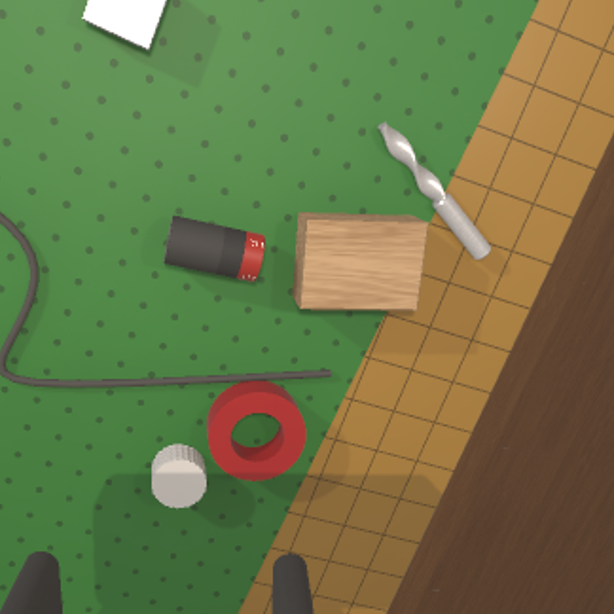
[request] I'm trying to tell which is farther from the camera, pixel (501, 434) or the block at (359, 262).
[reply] Pixel (501, 434)
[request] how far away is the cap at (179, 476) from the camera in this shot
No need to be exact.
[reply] 16 inches
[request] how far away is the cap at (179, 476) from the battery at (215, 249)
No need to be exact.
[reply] 5 inches
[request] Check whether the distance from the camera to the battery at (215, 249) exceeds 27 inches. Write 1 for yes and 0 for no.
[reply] 0
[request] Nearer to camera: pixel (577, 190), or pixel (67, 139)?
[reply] Pixel (67, 139)
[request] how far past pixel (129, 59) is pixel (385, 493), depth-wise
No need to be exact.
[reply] 4 inches
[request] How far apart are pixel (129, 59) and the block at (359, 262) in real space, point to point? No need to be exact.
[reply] 6 inches
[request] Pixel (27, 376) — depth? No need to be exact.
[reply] 15 inches
